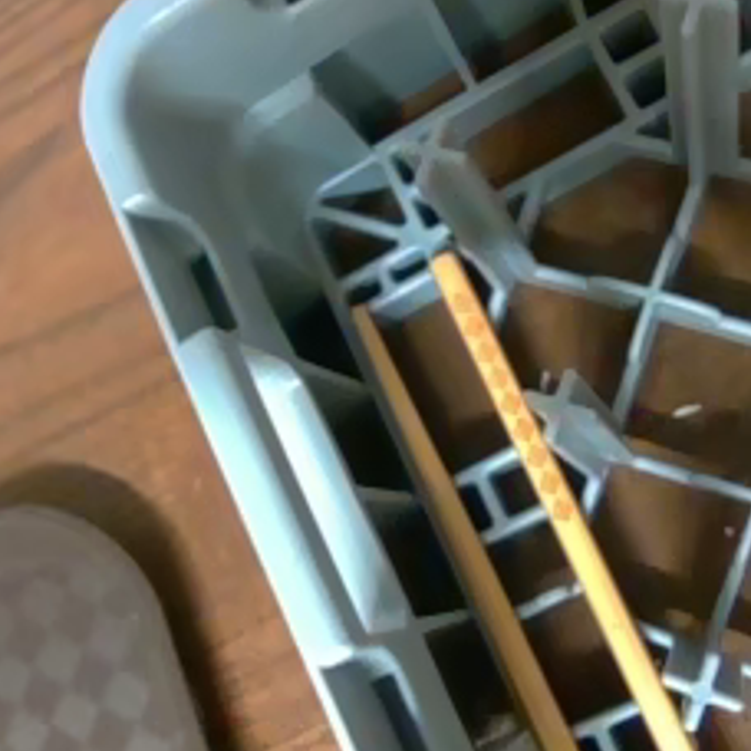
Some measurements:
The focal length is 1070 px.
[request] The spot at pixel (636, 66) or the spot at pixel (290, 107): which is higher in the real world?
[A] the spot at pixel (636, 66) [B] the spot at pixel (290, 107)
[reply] [B] the spot at pixel (290, 107)
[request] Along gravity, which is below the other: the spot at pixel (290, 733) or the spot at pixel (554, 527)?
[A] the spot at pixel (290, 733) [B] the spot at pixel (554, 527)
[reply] [A] the spot at pixel (290, 733)
